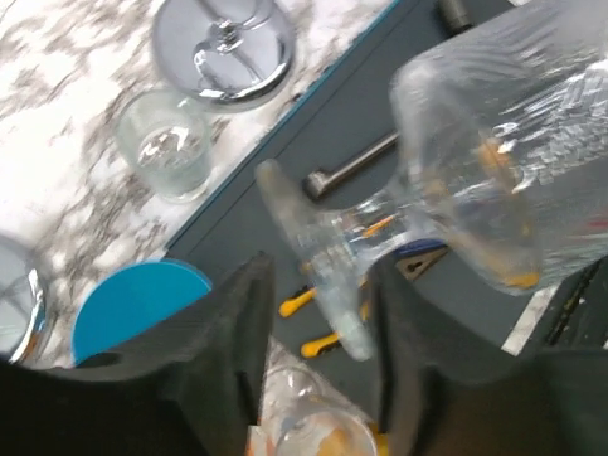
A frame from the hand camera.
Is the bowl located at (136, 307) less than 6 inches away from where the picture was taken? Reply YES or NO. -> NO
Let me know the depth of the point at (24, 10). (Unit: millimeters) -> 500 millimeters
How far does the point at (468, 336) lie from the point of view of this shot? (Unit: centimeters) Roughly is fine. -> 8 centimeters
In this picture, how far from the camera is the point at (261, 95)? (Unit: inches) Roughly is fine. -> 20 inches
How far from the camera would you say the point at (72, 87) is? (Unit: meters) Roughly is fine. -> 0.49 meters
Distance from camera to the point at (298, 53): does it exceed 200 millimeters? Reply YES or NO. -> YES
